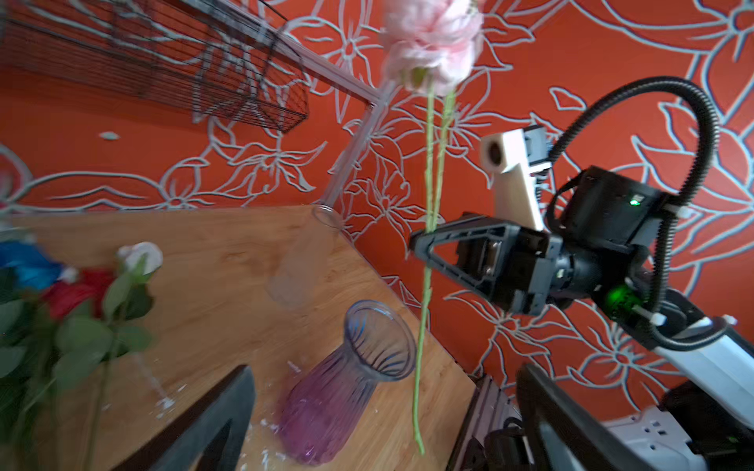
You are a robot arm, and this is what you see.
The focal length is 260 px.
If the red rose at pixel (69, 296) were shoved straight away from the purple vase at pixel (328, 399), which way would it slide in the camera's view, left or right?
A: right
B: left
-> B: left
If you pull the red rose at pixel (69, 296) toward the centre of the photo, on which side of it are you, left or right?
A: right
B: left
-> A: right
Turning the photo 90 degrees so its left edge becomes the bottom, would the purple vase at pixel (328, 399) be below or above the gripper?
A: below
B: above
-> A: below
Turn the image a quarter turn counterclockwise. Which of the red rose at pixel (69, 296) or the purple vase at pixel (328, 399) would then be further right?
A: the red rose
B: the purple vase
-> B: the purple vase
